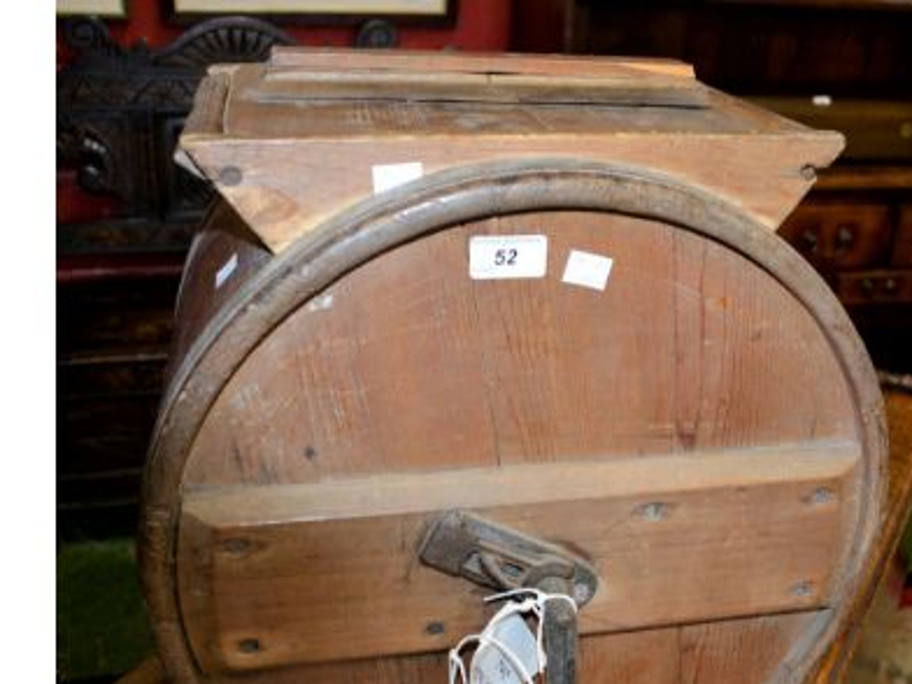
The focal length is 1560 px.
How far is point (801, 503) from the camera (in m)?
0.997
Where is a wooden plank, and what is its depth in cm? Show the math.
Position in the image: (589, 508)
Edge pixels: (184, 582), (841, 517)
Apparent size = sqrt((841 - 184)^2 + (582 - 517)^2) = 660 px
Real size ≈ 40.3 cm
Depth = focal length * real size / apparent size = 1560 * 40.3 / 660 = 95.3 cm
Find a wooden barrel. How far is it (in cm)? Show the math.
Position in the image: (531, 438)
Edge pixels: (147, 585), (873, 382)
Apparent size = sqrt((873 - 147)^2 + (585 - 382)^2) = 754 px
Real size ≈ 45.3 cm
Depth = focal length * real size / apparent size = 1560 * 45.3 / 754 = 93.7 cm
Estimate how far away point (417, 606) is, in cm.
96.0
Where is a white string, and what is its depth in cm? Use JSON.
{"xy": [461, 675], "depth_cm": 99.9}
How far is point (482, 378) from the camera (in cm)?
91.5
